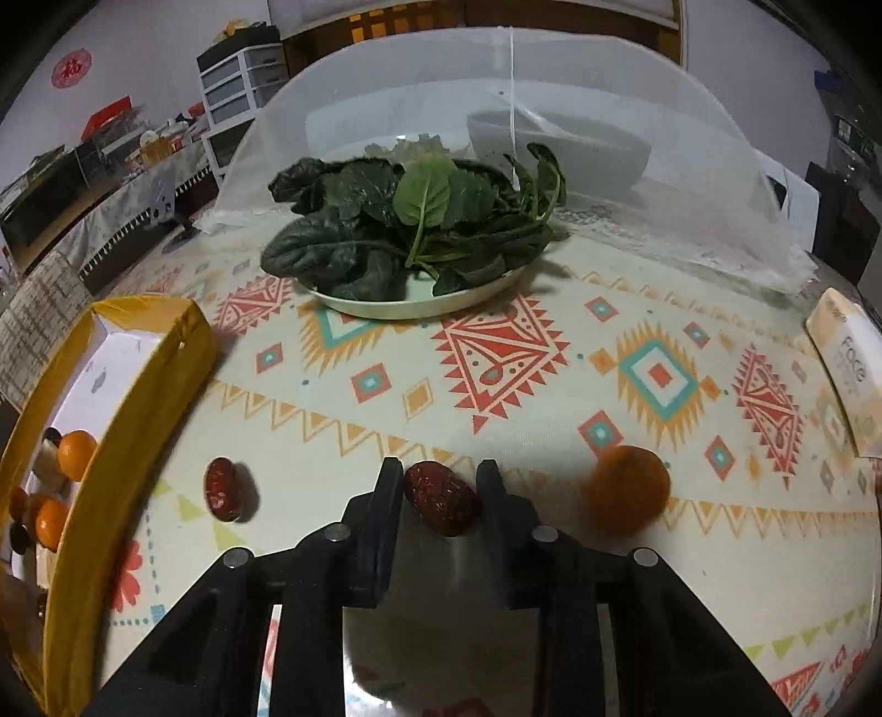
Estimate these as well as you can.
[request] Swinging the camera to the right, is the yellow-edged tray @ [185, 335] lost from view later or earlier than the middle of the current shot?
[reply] earlier
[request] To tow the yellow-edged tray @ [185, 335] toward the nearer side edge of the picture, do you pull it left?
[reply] yes
